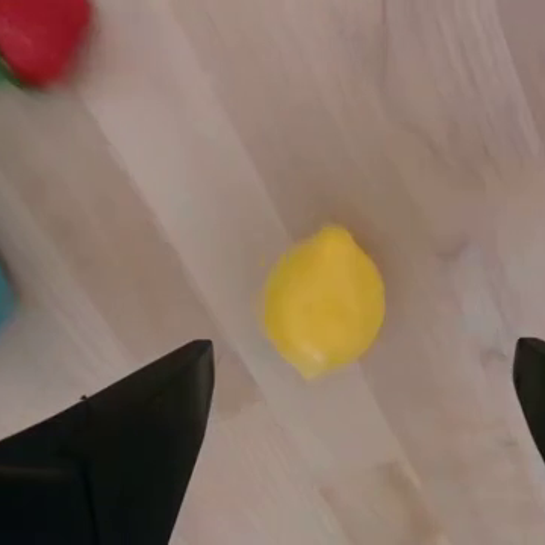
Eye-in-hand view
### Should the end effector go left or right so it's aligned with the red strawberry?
Left.

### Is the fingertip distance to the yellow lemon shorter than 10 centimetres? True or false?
True.

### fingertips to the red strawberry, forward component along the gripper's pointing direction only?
7 centimetres.

